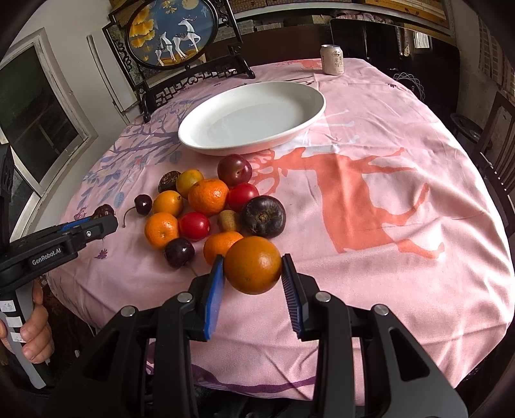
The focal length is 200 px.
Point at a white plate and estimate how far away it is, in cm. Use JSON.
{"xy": [251, 118], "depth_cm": 32.6}
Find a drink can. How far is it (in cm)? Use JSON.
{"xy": [331, 54], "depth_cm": 37.9}
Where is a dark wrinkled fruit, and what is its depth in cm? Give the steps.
Location: (263, 215)
Endpoints: (242, 210), (285, 221)
Size in pixels = sqrt((285 - 242)**2 + (221 - 210)**2) = 44 px
Real size ~ 4.1 cm
Depth = focal length * real size / size in pixels = 200 * 4.1 / 44 = 18.6 cm
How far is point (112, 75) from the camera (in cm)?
94.1
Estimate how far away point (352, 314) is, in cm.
6.8
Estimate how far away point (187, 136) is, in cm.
30.0
